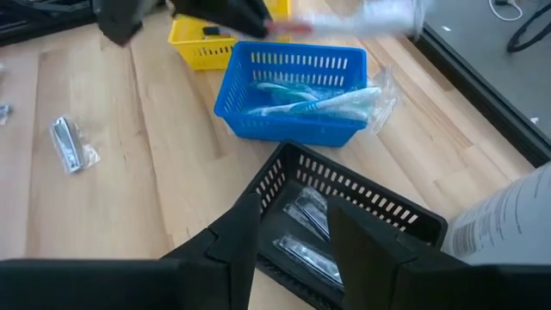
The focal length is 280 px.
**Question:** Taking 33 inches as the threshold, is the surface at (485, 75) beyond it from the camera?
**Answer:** yep

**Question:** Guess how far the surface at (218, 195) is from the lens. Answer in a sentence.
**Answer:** The depth is 11.8 inches.

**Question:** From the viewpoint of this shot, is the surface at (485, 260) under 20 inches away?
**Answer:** yep

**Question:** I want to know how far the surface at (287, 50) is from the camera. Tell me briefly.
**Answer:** Approximately 13.0 inches.

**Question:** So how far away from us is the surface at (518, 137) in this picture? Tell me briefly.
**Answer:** Looks like 12.1 inches.

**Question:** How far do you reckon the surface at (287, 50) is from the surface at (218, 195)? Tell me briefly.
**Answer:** Somewhere around 7.3 inches.

